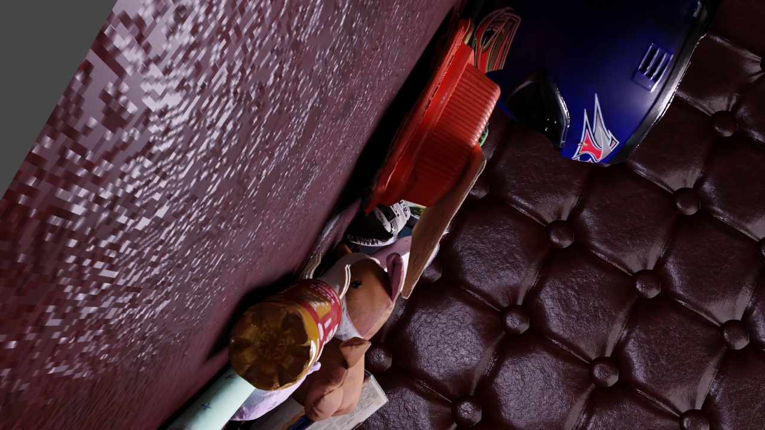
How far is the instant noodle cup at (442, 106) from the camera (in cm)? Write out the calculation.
Edges: (467, 20), (368, 212)
Real size: about 21.9 cm
Size in pixels = sqrt((467 - 368)^2 + (212 - 20)^2) = 216 px
Focal length: about 550 px
Distance from the camera = focal length * real size / size in pixels = 550 * 21.9 / 216 = 55.8 cm
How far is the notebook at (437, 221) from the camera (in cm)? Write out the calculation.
Edges: (482, 152), (401, 296)
Real size: about 17.4 cm
Size in pixels = sqrt((482 - 401)^2 + (296 - 152)^2) = 165 px
Distance from the camera = focal length * real size / size in pixels = 550 * 17.4 / 165 = 58.0 cm
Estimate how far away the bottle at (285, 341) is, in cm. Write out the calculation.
Edges: (319, 279), (247, 382)
Real size: about 9.8 cm
Size in pixels = sqrt((319 - 247)^2 + (382 - 279)^2) = 126 px
Distance from the camera = focal length * real size / size in pixels = 550 * 9.8 / 126 = 42.8 cm
